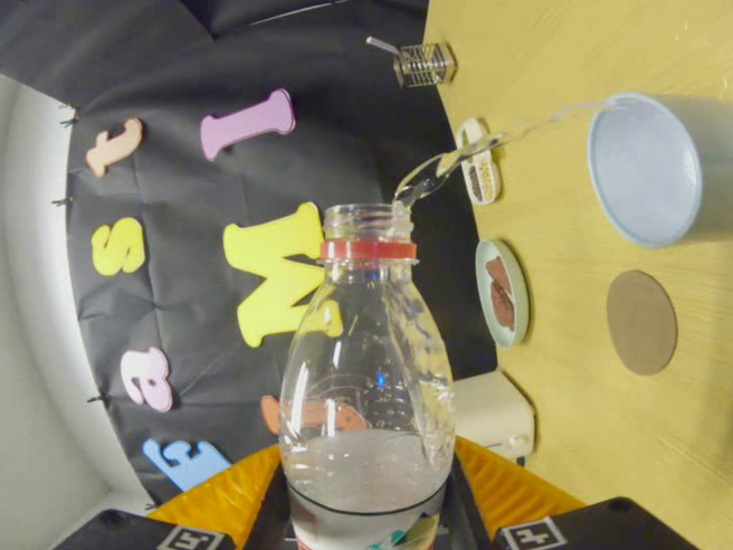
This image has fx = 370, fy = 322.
Estimate the distance from the camera to the bottle at 368,418.

8.9 cm

Estimate the real-world distance between the bottle at 368,418 and the surface at 136,489.

176.3 cm

Which has the larger depth value, the surface at 129,426 or the surface at 544,145?

the surface at 129,426

60 cm — is the surface at 136,489 closer than that to the camera?

no

Please compute the straight-line distance between the surface at 93,490 and the surface at 536,129.

206.0 cm

Is the surface at 536,129 farther from the camera than the surface at 357,372, or is it the other way around?

the surface at 536,129

Is the surface at 230,44 further away from the camera than the surface at 93,490?

no

Please determine how far apart the surface at 129,426 and the surface at 544,145 are.

148.9 cm

